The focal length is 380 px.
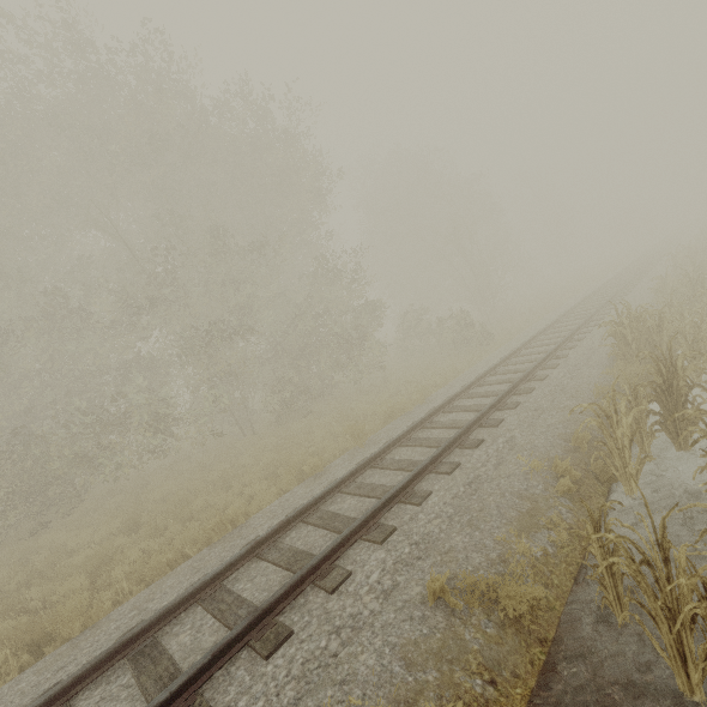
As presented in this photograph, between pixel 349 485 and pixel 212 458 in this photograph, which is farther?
pixel 212 458

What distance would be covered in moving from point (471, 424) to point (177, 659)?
6.35m

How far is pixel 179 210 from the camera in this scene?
17.2m

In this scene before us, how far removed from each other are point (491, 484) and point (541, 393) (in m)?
3.96

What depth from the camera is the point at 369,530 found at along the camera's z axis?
232 inches

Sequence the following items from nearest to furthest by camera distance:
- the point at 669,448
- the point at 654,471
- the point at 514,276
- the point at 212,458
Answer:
the point at 654,471 < the point at 669,448 < the point at 212,458 < the point at 514,276

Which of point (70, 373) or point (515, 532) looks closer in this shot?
point (515, 532)

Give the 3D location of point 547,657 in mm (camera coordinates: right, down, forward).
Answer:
(1997, 3132, 3997)

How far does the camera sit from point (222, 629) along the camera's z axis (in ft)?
16.0

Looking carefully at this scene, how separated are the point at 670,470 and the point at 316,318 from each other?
1362 cm

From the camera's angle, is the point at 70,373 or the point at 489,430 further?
the point at 70,373

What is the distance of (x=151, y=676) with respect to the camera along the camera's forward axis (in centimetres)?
443

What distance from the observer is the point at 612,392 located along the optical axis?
5.78m

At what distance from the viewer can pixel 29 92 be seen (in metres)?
14.1

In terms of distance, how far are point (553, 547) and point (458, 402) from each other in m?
5.86

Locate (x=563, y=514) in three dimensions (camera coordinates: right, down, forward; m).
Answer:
(3.04, 2.33, 5.58)

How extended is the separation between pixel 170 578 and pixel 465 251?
25660mm

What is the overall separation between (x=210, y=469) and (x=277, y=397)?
415 centimetres

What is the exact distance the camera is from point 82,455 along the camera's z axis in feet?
44.3

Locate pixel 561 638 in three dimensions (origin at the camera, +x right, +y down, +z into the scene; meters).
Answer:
(2.24, 3.06, 4.16)

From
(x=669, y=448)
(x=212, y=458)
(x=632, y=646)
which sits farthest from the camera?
(x=212, y=458)

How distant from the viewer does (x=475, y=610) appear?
426 centimetres

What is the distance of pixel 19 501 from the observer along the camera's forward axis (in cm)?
1280
